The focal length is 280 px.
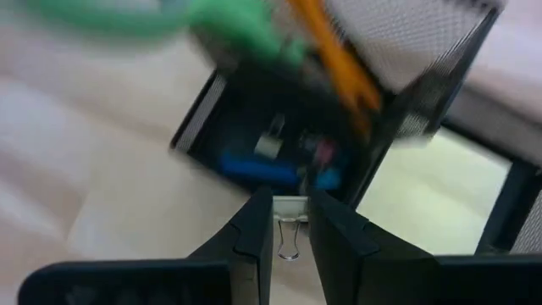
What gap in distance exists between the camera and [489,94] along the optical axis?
18.1cm

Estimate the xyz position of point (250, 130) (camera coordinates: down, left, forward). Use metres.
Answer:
(-0.016, 0.013, 0.190)

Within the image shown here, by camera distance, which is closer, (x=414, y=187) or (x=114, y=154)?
(x=414, y=187)

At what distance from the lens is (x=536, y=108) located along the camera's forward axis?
17.7 centimetres

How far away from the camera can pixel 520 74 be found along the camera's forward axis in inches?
7.08

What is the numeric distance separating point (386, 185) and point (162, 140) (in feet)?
0.520

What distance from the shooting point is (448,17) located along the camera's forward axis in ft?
0.615

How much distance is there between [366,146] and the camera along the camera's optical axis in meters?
0.177

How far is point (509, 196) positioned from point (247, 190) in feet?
0.549

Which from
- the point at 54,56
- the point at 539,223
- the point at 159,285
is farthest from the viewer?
the point at 54,56

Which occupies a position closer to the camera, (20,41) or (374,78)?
(374,78)

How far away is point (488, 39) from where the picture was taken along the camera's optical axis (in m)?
0.184

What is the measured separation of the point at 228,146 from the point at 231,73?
0.167 feet

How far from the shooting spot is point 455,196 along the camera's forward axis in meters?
0.175

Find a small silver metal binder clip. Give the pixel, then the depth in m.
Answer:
[290, 235], 0.185 m

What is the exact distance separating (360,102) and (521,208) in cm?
12.1

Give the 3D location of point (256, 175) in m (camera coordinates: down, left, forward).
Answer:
(0.015, 0.009, 0.182)

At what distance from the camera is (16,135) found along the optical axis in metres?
0.211
